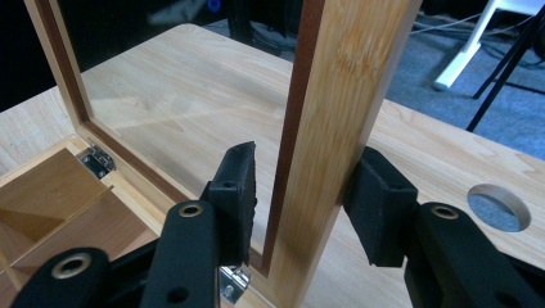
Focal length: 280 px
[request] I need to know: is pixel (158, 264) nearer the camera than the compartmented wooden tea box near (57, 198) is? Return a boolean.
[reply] true
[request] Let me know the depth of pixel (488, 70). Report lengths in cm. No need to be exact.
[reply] approx. 138 centimetres
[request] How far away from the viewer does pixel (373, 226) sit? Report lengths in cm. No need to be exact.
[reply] approx. 8 centimetres
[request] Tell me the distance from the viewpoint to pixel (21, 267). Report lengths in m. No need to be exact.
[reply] approx. 0.17 metres
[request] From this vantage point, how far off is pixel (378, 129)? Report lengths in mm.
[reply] approx. 327 millimetres
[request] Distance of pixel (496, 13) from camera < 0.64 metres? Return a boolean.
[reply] false
